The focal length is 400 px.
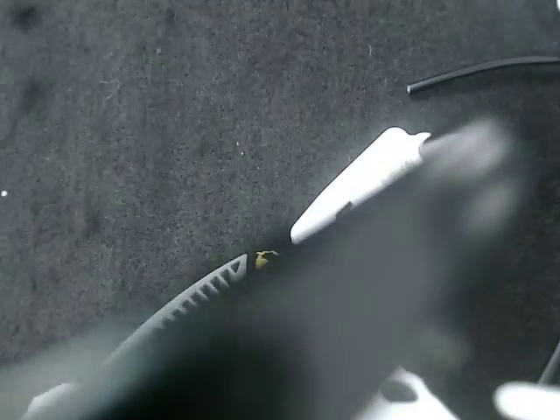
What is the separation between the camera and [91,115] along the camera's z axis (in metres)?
0.16

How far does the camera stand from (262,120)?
0.498ft

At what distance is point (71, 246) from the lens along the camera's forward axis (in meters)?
0.15

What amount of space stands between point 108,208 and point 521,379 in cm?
15.2

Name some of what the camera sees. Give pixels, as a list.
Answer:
- black cable (480, 70)

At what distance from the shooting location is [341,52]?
0.15 metres

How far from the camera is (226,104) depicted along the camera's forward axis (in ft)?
0.51

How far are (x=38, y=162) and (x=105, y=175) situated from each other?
0.03m

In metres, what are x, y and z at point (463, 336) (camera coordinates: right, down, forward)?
(0.056, 0.038, 0.115)

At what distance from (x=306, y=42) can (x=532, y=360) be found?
0.13 meters

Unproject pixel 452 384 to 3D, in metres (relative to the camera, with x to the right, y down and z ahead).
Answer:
(0.052, 0.052, 0.115)

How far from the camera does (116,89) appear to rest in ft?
0.53

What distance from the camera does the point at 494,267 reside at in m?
0.12

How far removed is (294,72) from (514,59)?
7.9 centimetres

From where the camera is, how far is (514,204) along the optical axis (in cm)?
12.7

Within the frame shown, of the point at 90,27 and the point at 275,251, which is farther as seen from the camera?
the point at 90,27

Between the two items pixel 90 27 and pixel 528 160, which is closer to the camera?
pixel 528 160
